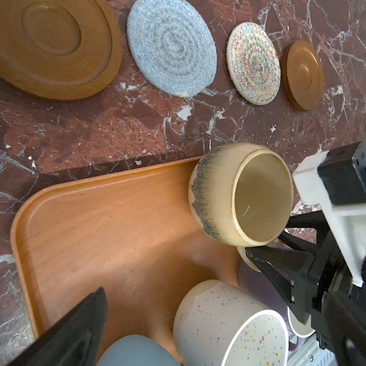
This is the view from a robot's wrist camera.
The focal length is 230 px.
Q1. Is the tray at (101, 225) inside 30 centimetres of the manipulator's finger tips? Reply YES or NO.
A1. YES

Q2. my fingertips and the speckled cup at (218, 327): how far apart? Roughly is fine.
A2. About 13 centimetres from the speckled cup at (218, 327).

